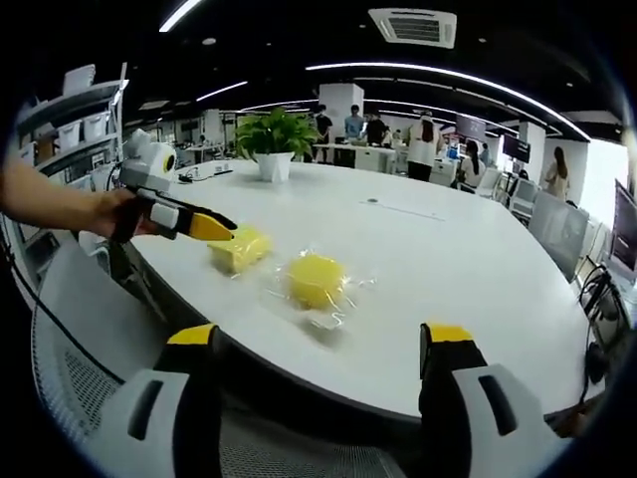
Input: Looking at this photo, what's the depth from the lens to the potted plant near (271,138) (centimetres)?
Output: around 76.1 centimetres
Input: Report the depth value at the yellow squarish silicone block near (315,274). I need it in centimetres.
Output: around 27.6 centimetres
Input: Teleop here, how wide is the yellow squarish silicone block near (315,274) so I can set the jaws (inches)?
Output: around 2.7 inches
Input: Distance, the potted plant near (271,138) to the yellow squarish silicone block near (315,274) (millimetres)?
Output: around 679 millimetres
